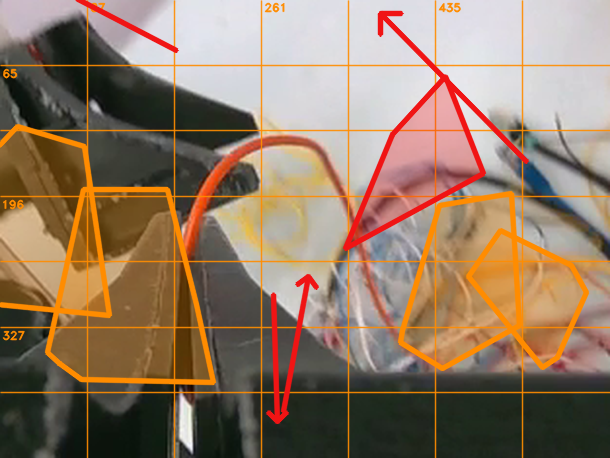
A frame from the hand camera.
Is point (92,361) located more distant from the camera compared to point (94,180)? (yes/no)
no

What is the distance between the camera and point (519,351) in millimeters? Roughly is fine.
about 518 millimetres

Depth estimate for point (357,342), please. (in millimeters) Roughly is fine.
about 563 millimetres

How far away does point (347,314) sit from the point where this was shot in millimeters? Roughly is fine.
about 577 millimetres

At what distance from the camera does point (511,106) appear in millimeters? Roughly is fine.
about 609 millimetres

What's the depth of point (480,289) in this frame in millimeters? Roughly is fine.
about 549 millimetres

